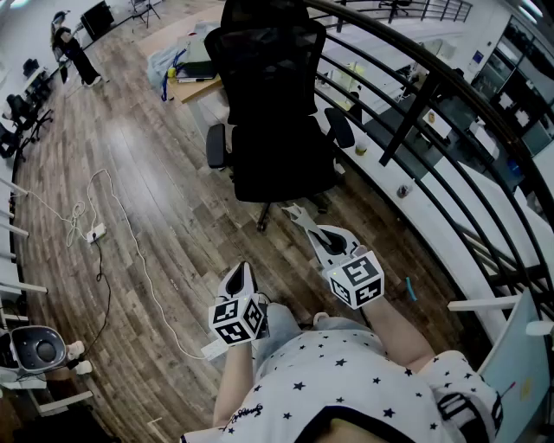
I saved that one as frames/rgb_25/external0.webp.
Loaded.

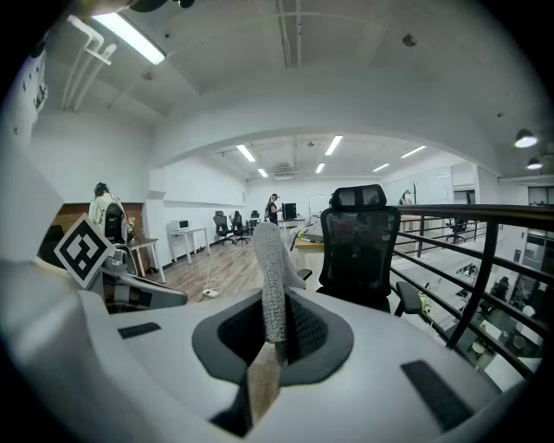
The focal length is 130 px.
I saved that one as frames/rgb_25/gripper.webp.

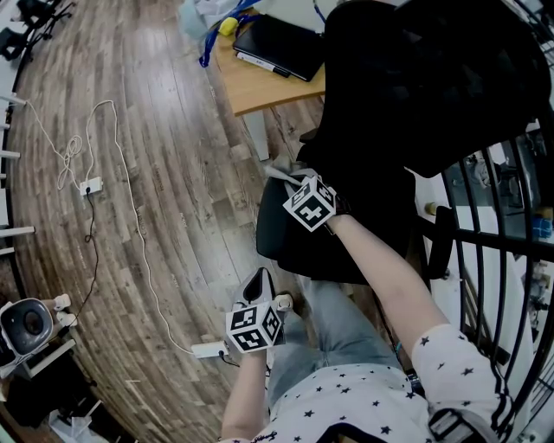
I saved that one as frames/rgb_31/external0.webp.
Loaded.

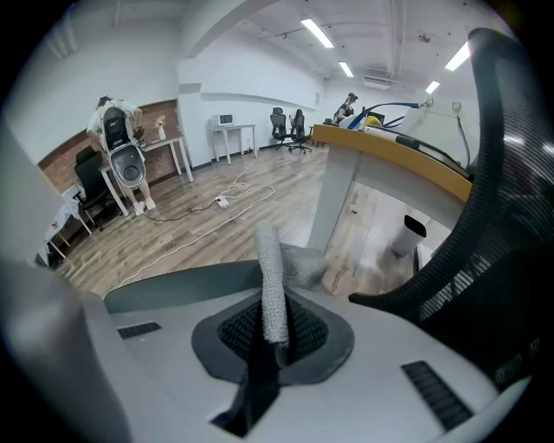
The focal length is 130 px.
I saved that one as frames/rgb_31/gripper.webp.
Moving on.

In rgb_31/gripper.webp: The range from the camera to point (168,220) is 4 feet.
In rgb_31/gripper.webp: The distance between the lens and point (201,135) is 7 feet.
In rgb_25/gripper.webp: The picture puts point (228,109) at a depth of 5 feet.
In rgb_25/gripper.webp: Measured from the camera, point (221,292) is 5 feet away.
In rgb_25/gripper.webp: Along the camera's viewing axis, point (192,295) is 5 feet out.
